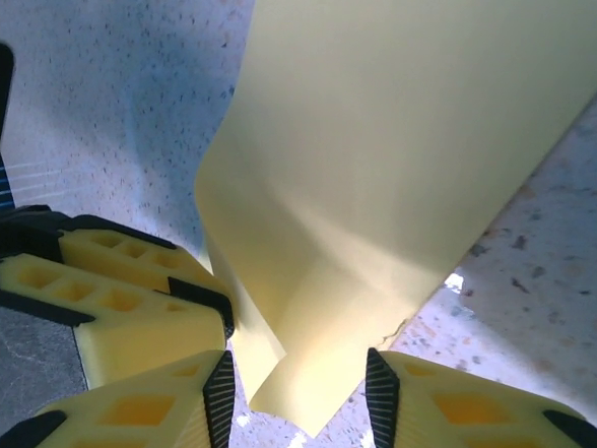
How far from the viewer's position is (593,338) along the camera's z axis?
0.082 metres

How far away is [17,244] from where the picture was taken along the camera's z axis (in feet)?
0.437

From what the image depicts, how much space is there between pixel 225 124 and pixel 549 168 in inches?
4.30

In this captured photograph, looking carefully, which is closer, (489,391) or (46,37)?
(489,391)

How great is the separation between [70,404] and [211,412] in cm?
2.4

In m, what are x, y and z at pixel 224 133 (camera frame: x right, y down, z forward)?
(-0.028, -0.035, 0.153)

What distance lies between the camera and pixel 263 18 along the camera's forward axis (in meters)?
0.122

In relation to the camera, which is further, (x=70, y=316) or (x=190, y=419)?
(x=70, y=316)

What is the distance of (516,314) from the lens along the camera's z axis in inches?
3.61

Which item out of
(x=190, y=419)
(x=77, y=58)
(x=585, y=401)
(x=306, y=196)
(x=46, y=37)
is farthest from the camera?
(x=46, y=37)

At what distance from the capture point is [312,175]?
12.6 cm

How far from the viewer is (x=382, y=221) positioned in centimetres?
11.2

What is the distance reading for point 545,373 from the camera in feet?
0.297

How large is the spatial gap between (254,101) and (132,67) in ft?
0.307

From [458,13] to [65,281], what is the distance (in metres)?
0.119

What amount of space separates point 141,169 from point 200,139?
67 mm

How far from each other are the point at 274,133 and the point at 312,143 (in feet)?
0.057

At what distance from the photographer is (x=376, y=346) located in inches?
4.97

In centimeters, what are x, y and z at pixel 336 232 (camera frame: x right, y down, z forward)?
(1.2, 0.2, 12.5)

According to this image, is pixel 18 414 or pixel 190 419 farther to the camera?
pixel 18 414

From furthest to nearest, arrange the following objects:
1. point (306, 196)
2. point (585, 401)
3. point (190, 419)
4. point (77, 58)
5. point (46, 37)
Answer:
point (46, 37), point (77, 58), point (306, 196), point (585, 401), point (190, 419)

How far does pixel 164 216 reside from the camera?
212 mm

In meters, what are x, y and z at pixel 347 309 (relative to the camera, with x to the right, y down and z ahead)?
(0.016, 0.028, 0.131)
